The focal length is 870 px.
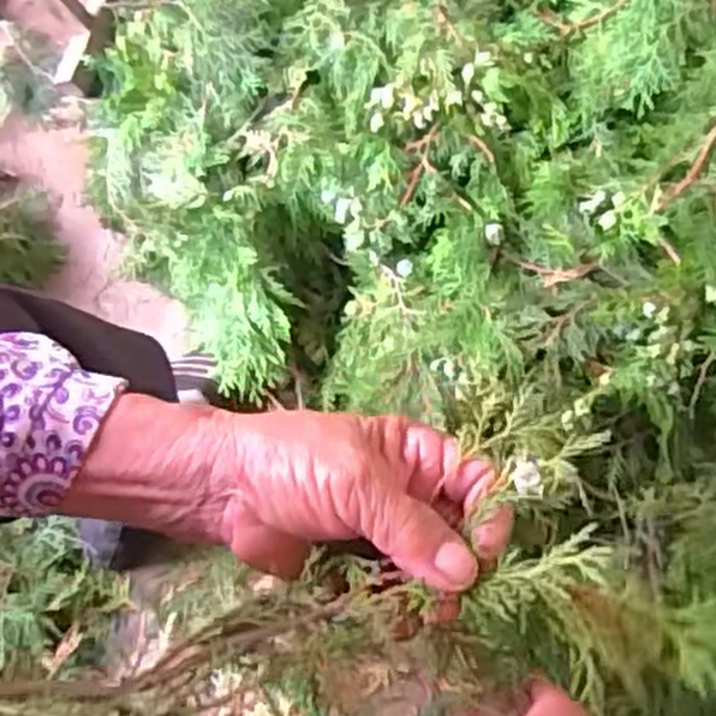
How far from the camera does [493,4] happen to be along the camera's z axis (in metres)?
0.798

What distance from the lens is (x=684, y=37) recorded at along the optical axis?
74.4cm

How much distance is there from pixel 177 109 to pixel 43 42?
283 mm

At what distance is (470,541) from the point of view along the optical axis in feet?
1.054

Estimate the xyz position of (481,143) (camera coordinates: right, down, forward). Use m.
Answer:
(0.106, -0.189, 0.769)

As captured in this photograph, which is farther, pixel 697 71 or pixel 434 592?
pixel 697 71

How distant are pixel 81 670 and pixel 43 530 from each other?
0.119m

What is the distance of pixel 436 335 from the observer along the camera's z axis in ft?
2.381

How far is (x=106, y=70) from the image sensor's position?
0.968m

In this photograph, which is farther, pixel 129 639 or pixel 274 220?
pixel 274 220

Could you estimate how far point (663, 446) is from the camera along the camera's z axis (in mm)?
718

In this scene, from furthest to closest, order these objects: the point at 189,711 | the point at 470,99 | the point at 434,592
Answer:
the point at 470,99 → the point at 189,711 → the point at 434,592

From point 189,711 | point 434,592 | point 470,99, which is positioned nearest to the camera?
point 434,592

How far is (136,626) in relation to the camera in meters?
0.732

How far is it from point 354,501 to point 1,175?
0.764m

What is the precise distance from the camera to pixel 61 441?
13.35 inches

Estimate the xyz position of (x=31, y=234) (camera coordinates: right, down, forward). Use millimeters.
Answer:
(-341, -129, 888)

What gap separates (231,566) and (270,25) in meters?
0.514

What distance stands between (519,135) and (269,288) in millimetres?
266

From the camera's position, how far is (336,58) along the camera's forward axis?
2.646 ft

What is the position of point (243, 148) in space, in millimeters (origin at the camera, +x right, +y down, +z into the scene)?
(-113, -205, 838)

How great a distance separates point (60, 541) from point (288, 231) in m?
0.349

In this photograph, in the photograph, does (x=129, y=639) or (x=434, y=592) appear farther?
(x=129, y=639)
